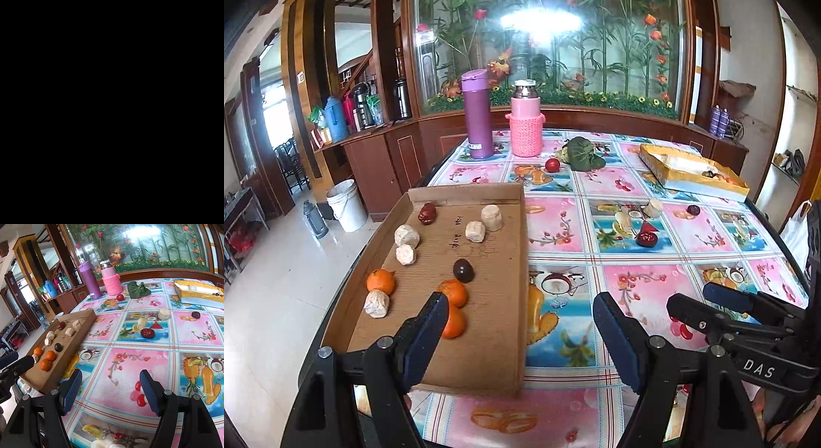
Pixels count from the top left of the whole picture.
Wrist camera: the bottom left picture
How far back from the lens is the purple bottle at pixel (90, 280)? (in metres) 0.500 metres.
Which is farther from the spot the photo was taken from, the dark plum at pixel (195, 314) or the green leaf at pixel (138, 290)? The green leaf.
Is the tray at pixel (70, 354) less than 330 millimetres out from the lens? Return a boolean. True
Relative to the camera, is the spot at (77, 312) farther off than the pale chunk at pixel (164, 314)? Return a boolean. True
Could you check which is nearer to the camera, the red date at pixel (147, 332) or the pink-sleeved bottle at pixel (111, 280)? The red date.
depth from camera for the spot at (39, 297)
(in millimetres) 1804 millimetres.
